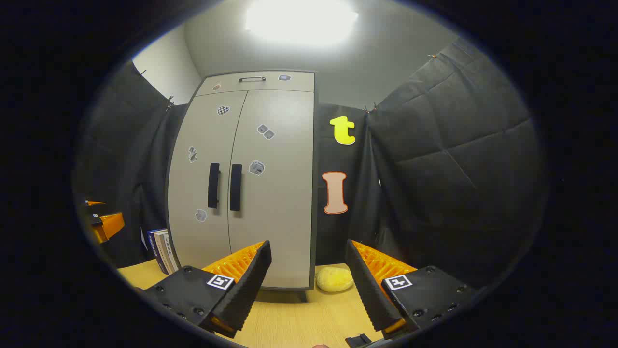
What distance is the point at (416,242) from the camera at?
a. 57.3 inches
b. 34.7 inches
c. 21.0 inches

c

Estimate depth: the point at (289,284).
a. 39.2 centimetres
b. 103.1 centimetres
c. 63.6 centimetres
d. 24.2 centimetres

a

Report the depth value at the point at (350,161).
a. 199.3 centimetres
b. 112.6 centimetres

b

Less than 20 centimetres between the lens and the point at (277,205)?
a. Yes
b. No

b

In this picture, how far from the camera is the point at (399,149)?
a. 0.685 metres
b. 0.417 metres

a

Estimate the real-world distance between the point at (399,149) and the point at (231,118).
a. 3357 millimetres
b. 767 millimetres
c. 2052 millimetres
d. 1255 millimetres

b

